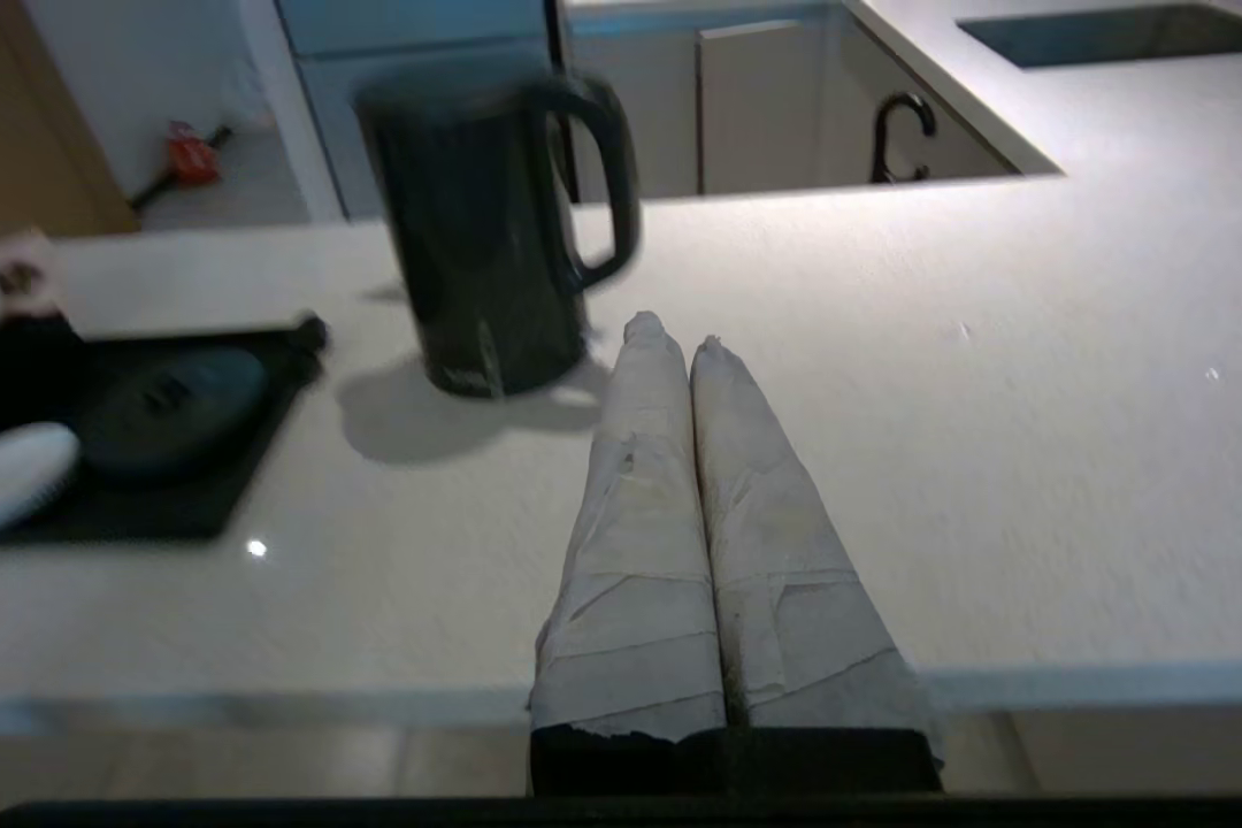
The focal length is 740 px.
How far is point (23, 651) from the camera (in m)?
0.421
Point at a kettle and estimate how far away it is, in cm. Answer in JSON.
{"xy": [459, 119], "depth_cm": 46.4}
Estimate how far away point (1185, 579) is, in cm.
40.2
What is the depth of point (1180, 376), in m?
0.530
